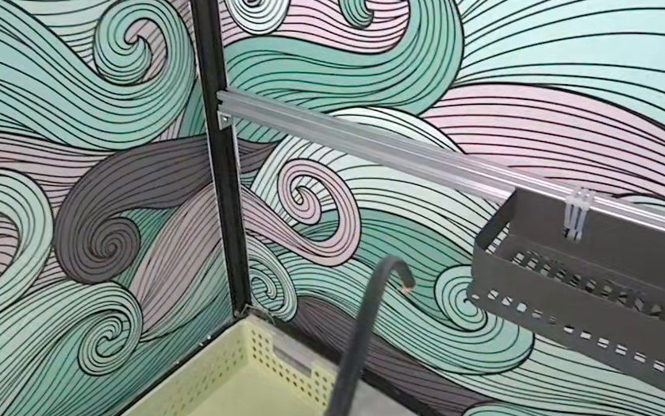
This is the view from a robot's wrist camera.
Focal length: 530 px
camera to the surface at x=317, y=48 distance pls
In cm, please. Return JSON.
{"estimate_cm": 69.2}
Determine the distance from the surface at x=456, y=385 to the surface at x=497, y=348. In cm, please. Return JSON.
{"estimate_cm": 9.9}
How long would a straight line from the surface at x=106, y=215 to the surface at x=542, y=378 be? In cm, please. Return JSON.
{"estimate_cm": 61.2}
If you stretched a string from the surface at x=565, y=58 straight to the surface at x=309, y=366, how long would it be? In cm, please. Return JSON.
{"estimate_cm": 51.3}
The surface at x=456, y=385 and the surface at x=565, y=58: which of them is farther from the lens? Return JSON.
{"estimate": "surface at x=456, y=385"}
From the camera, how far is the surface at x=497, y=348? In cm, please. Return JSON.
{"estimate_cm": 71.3}
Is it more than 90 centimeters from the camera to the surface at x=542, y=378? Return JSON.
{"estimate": false}
